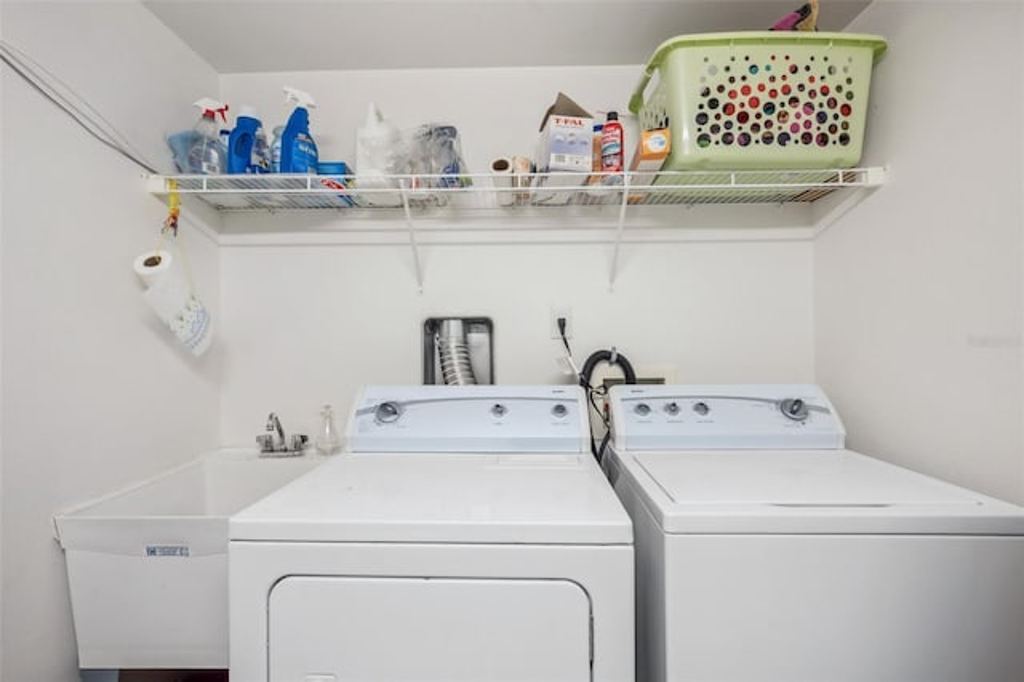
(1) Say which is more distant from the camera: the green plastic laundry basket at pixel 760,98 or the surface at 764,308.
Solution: The surface at 764,308.
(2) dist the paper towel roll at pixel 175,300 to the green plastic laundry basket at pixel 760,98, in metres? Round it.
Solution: 1.40 metres.
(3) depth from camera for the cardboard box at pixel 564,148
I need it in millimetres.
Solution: 1272 millimetres.
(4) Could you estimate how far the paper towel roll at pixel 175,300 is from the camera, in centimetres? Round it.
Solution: 129 centimetres.
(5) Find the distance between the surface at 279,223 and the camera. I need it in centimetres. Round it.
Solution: 158 centimetres.
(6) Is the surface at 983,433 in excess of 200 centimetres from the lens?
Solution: No.
